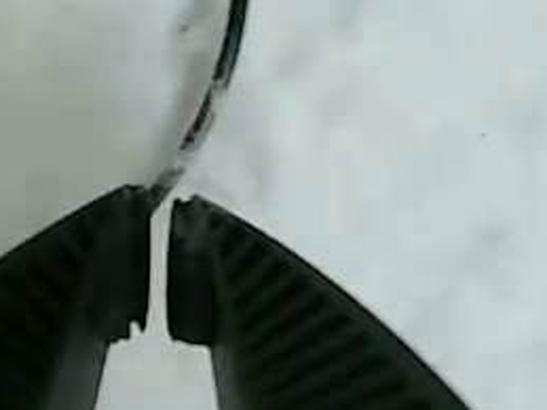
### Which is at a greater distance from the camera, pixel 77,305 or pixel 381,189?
Pixel 381,189 is further.

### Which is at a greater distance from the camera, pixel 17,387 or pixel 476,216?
Pixel 476,216 is further.

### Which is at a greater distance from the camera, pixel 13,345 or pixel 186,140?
Pixel 186,140 is further.

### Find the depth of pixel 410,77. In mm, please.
The depth is 162mm.

